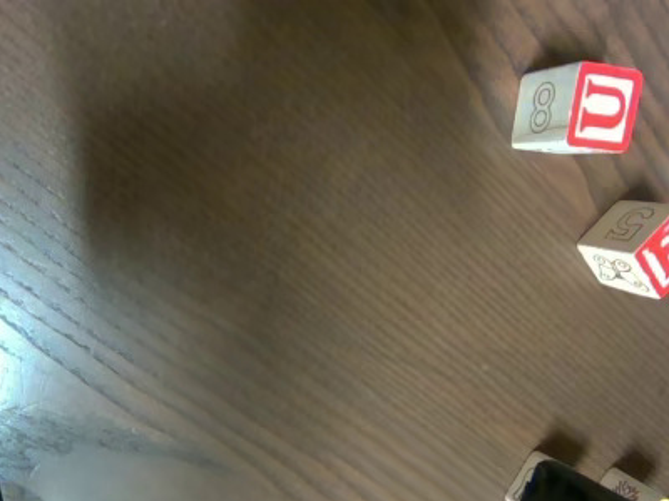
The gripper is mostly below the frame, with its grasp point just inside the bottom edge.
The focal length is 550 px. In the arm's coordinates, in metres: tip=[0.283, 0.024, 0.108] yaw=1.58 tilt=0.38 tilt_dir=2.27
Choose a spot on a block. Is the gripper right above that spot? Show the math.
Block: at (579, 97)
Spot straight below the gripper: (163, 323)
Gap right in the picture ≈ 0.151 m
Gap up in the picture ≈ 0.086 m
Picture right, in the arm's axes = (cos(yaw), sin(yaw)) = (cos(1.58), sin(1.58)) = (-0.009, 1.000)
Picture up, in the arm's axes = (-sin(yaw), cos(yaw)) = (-1.000, -0.009)
Move = gap right × picture right + gap up × picture up = 0.151 × (-0.009, 1.000) + 0.086 × (-1.000, -0.009) = (-0.087, 0.150) m
Goal = tip + move = (0.283, 0.024) + (-0.087, 0.150) = (0.196, 0.174) m
Length of the move = √((-0.087)² + 0.150²) = 0.173 m
Lined up (within 0.02 m)? 0.173 ≥ 0.02, so no
